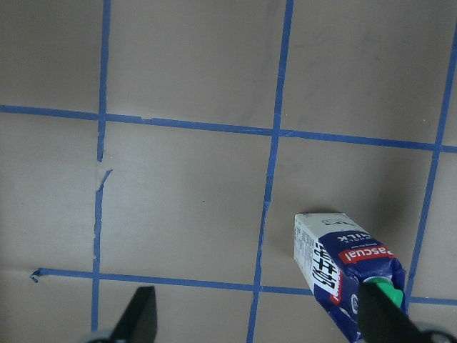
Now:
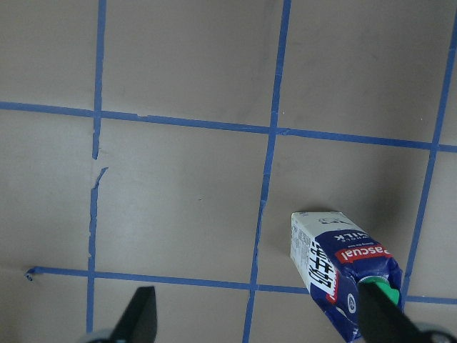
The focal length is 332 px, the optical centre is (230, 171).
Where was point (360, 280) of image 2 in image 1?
[364, 281]
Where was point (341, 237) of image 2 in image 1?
[345, 238]
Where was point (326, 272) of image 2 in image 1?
[330, 273]
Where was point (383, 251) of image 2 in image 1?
[386, 251]
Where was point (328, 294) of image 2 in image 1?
[331, 294]
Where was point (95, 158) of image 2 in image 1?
[99, 160]
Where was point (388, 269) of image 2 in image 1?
[392, 269]
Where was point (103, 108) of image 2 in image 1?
[107, 112]
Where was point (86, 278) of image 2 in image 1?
[91, 279]
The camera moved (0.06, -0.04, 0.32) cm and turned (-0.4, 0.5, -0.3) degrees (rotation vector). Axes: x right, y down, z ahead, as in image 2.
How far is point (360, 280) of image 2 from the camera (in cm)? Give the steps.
Same point in image 1: (364, 281)
Lens distortion: small
Corrected for the turn = (364, 281) rotated by (0.4, -0.5, 0.3) degrees = (360, 279)
Disparity in y = 279 - 280 = -1 px, too small to triangulate
Depth by eye ≈ 31.2 cm
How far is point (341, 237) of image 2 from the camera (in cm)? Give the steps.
Same point in image 1: (345, 238)
Lens distortion: small
Corrected for the turn = (345, 238) rotated by (0.4, -0.5, 0.3) degrees = (341, 236)
Disparity in y = 236 - 237 = -1 px, too small to triangulate
Depth by eye ≈ 36.0 cm
